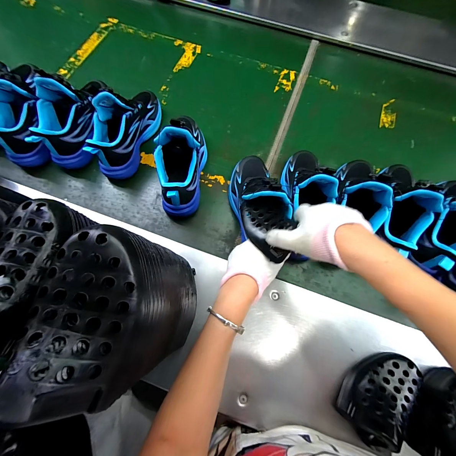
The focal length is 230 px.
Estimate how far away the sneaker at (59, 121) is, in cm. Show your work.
Edges: (60, 76), (61, 167)
Real span parallel to the image plane ≈ 20.5 cm
Apparent span = √((61 - 60)² + (167 - 76)²) = 91 px
Depth = focal length · real span / apparent span = 230 · 20.5 / 91 = 51.8 cm
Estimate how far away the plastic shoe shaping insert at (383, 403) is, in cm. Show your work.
Edges: (395, 353), (367, 446)
Real span parallel to the image plane ≈ 15.1 cm
Apparent span = √((395 - 367)² + (446 - 353)²) = 97 px
Depth = focal length · real span / apparent span = 230 · 15.1 / 97 = 35.8 cm
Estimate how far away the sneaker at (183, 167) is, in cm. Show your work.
Edges: (181, 116), (181, 217)
Real span parallel to the image plane ≈ 21.3 cm
Apparent span = 217 - 116 = 101 px
Depth = focal length · real span / apparent span = 230 · 21.3 / 101 = 48.5 cm
